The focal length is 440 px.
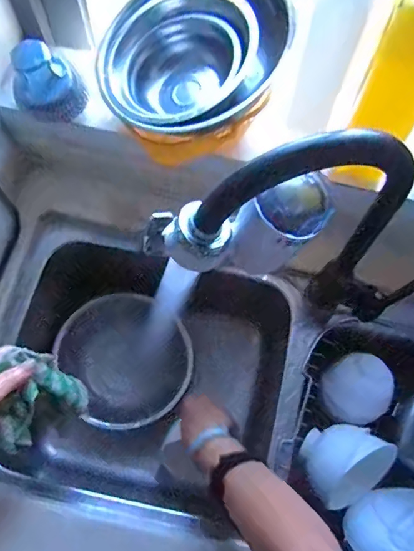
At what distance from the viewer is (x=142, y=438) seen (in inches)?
27.81

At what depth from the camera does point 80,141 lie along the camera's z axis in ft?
2.045

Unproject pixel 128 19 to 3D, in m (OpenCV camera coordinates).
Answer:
(-0.092, -0.292, 0.570)

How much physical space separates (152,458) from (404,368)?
1.388ft

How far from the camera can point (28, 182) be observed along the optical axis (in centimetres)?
64.5

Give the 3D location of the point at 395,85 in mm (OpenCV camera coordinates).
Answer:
(185, -181, 461)

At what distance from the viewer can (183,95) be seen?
0.588 meters

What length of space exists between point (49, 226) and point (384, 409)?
57.0cm

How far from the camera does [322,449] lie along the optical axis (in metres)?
0.574

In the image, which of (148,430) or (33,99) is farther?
(148,430)

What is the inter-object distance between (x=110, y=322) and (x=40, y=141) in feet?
0.940

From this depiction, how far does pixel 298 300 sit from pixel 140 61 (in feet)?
1.219

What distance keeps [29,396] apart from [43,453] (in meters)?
0.314

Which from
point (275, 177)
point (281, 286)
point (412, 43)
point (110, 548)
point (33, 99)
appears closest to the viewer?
point (275, 177)

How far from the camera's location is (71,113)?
0.597 metres

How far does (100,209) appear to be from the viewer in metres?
0.676

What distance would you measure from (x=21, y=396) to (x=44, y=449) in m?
0.314

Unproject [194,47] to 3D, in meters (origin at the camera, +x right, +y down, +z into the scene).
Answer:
(-0.014, -0.265, 0.573)

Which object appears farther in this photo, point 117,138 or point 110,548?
point 117,138

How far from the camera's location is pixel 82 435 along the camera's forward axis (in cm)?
71.3

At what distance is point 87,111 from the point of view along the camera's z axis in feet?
1.973

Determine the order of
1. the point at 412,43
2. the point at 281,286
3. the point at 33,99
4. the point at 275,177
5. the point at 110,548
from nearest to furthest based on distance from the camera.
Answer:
the point at 275,177 → the point at 412,43 → the point at 110,548 → the point at 33,99 → the point at 281,286

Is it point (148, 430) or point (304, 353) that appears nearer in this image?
point (304, 353)
